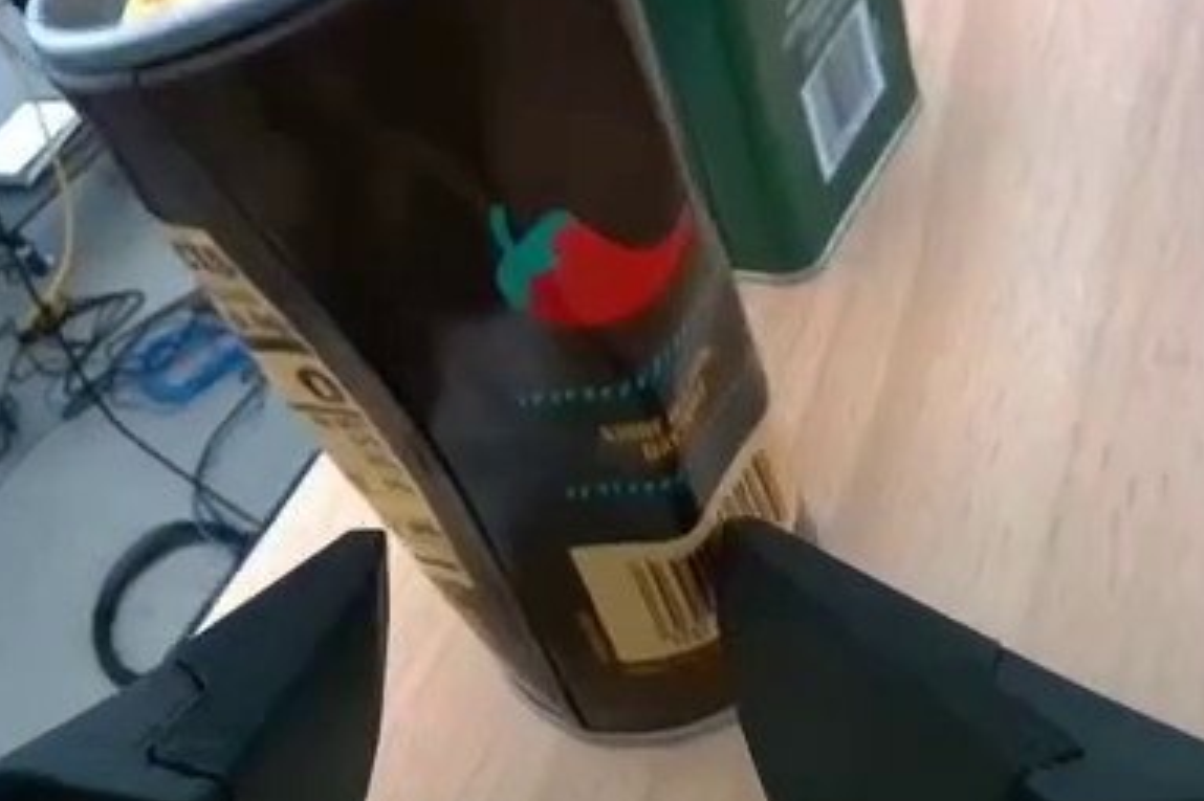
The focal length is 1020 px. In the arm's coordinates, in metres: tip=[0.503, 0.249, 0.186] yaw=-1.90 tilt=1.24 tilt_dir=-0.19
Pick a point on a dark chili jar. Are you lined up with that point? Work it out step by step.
Dark chili jar: pixel (498, 290)
Going straight down, the gripper lands at: (567, 571)
Error right in the picture ≈ 0.007 m (measured parallel to the ground, though from here the point appears left of the landing spot)
Error up in the picture ≈ -0.003 m
Picture right, in the arm's axes = (cos(yaw), sin(yaw)) = (cos(-1.90), sin(-1.90)) = (-0.323, -0.946)
Picture up, in the arm's axes = (-sin(yaw), cos(yaw)) = (0.946, -0.323)
Move = error right × picture right + error up × picture up = 0.007 × (-0.323, -0.946) + (-0.003) × (0.946, -0.323) = (-0.005, -0.006) m
Goal = tip + move = (0.503, 0.249) + (-0.005, -0.006) = (0.498, 0.243) m
Distance to move = √((-0.005)² + (-0.006)²) = 0.008 m
Lined up (within 0.02 m)? 0.008 < 0.02, so yes
